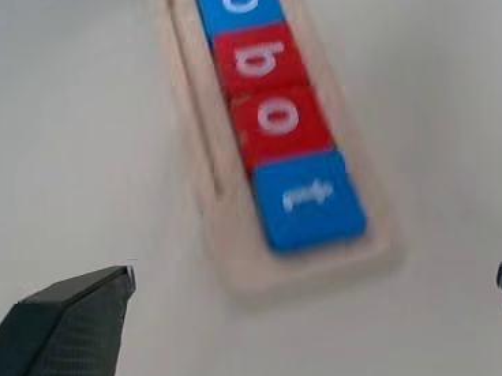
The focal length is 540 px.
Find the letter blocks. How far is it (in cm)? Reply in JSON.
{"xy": [265, 85], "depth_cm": 20.4}
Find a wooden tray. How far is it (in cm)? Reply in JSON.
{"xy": [224, 225], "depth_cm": 18.8}
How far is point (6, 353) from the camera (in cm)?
6.6
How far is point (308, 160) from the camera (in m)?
0.188
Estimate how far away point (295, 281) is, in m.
0.180
